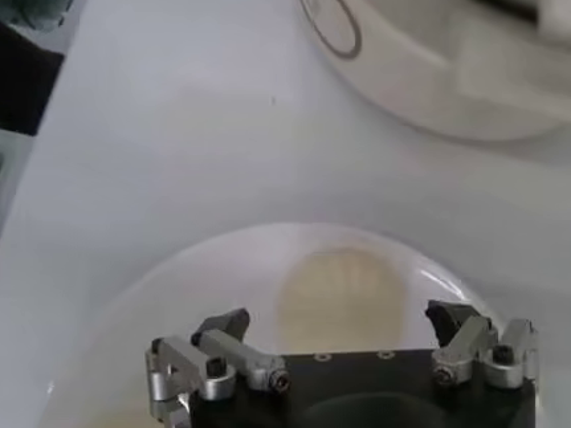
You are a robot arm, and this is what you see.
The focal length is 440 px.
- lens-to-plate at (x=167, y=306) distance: 11.1 inches.
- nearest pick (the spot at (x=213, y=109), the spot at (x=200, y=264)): The spot at (x=200, y=264).
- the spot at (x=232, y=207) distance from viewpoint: 12.4 inches.
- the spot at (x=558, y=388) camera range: 11.5 inches.
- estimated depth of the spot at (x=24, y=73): 31.8 inches.
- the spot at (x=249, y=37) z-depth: 13.6 inches.
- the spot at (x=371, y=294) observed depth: 11.3 inches.
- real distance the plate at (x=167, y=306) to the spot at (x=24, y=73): 28.4 inches.
